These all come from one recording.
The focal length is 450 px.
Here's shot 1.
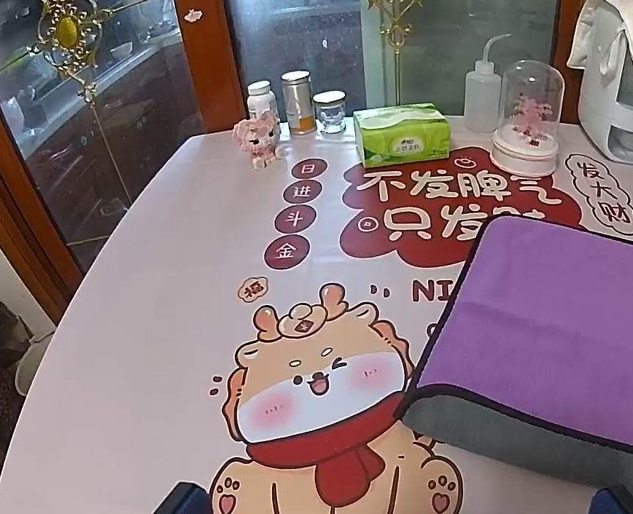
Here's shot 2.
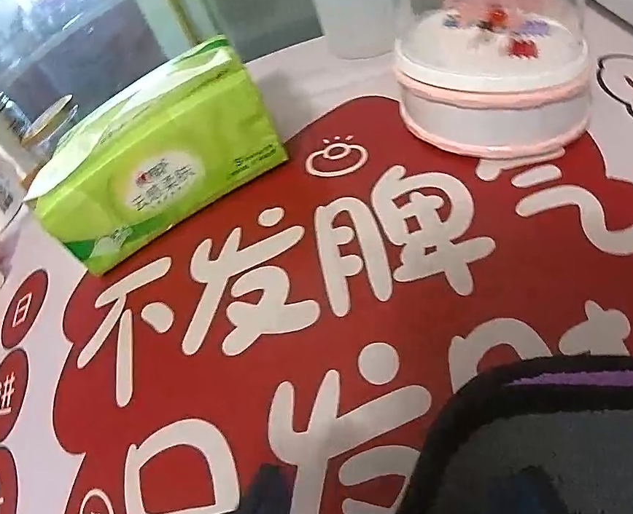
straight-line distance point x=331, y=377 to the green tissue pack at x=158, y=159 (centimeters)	14.2
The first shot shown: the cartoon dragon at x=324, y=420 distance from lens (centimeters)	36.8
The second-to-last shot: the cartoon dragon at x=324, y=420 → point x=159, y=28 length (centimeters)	84.8
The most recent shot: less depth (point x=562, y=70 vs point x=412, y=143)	point x=562, y=70
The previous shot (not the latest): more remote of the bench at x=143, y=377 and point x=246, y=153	point x=246, y=153
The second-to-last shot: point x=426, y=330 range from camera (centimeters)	42.4
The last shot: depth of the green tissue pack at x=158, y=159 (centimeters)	21.8
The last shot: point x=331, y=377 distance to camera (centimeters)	16.0
